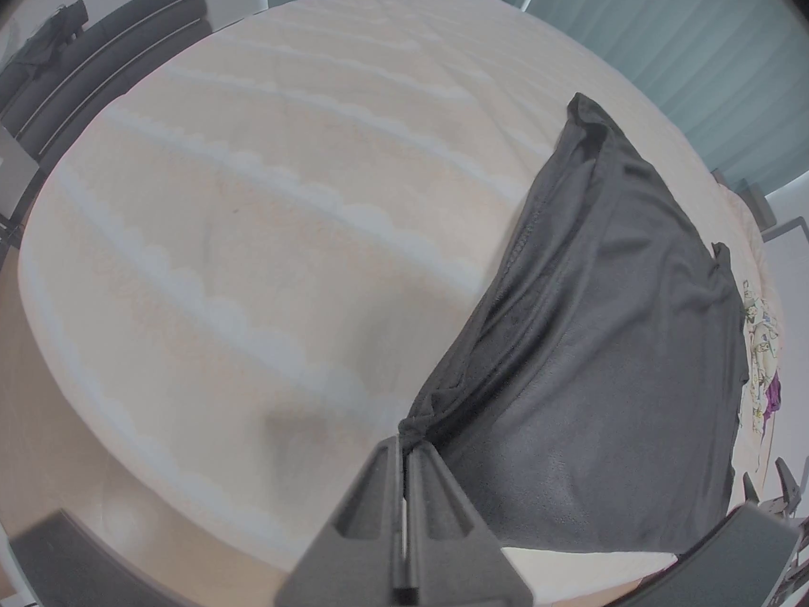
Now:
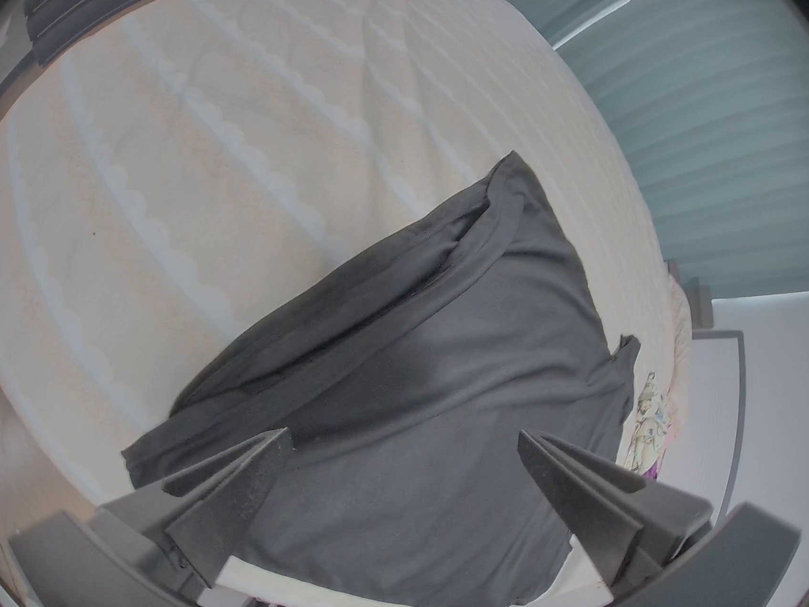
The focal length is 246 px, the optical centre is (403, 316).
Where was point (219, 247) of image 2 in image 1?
[399, 197]
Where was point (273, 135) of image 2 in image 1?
[394, 109]
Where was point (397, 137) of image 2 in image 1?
[489, 98]
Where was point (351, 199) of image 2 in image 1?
[489, 146]
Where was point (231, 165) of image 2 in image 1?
[372, 134]
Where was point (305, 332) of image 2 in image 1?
[519, 254]
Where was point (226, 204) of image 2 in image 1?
[386, 163]
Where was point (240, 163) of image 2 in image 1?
[380, 131]
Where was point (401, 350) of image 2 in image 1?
[590, 263]
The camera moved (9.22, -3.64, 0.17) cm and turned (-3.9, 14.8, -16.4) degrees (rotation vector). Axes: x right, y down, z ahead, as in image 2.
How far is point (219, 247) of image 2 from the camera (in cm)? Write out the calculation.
Same point in image 1: (399, 197)
Lens distortion: too large to triangulate
Depth by eye: about 11.9 cm
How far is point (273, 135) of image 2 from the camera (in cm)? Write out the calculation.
Same point in image 1: (394, 109)
Lens distortion: too large to triangulate
Depth by eye: about 13.4 cm
